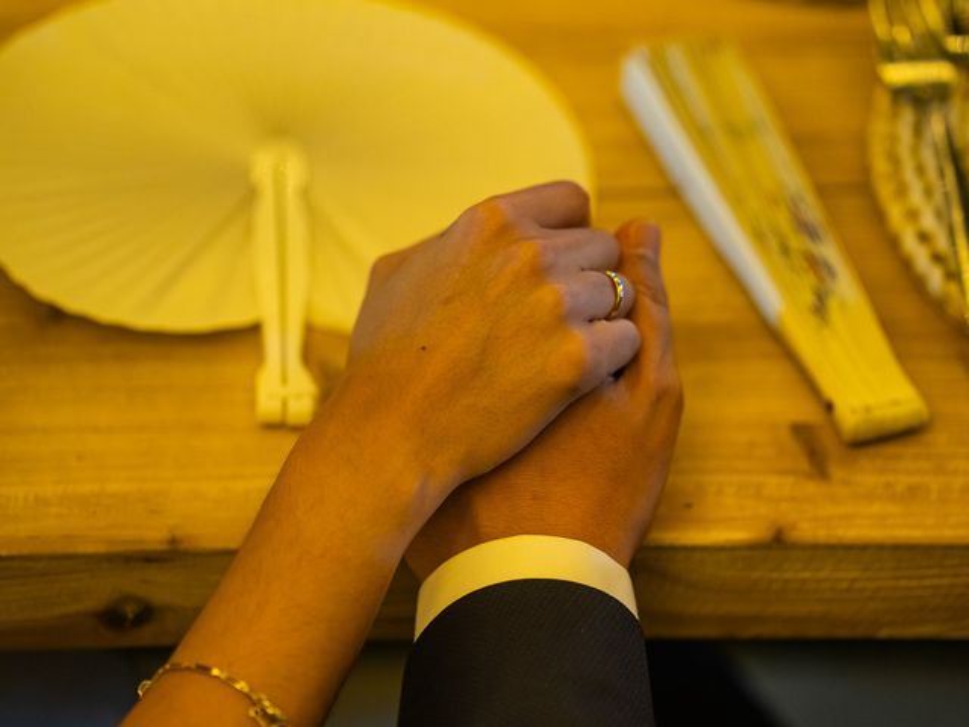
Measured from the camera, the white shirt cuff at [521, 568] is 0.584 m away.
